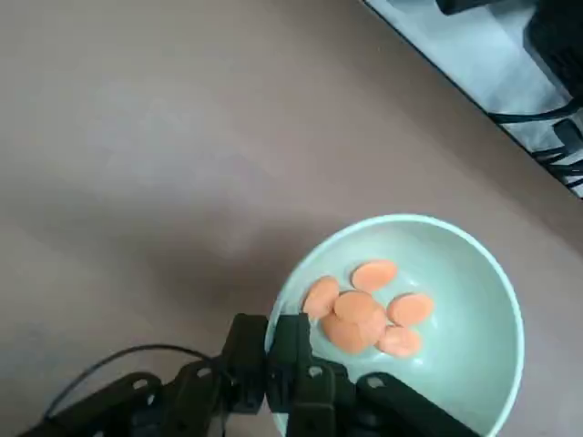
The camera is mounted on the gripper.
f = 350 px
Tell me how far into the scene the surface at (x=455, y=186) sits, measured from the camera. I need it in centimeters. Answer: 27.7 centimetres
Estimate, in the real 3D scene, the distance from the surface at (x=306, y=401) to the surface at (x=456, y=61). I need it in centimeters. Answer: 28.7 centimetres
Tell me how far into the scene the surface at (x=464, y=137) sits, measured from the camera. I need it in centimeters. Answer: 27.7 centimetres
